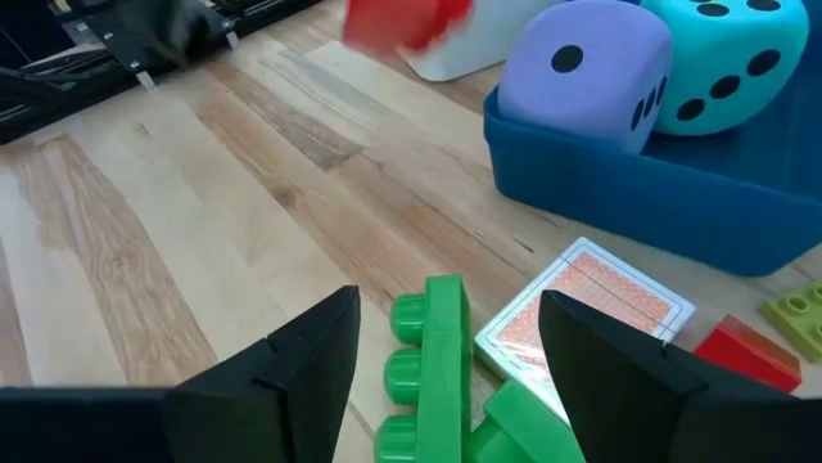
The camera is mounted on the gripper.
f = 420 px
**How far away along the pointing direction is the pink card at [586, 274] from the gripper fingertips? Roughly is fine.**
Roughly 11 cm ahead of the tips.

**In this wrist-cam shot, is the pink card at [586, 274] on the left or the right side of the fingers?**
Right!

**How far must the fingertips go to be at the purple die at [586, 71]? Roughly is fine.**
Looks like 18 cm.

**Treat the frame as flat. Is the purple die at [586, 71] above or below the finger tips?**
In the frame, the purple die at [586, 71] is above the finger tips.

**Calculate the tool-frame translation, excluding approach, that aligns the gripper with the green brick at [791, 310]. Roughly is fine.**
Shift 18 cm to the right and 5 cm down.

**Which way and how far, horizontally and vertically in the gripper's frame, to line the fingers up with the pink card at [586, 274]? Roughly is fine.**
The sideways and vertical offset from the gripper's axis to the pink card at [586, 274] is 8 cm to the right and 4 cm down.

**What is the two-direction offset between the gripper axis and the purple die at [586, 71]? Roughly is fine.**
To center the purple die at [586, 71] on the tool axis, the gripper moves 8 cm to the right and 6 cm up.

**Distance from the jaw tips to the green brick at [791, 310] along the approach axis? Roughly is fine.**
8 cm forward.

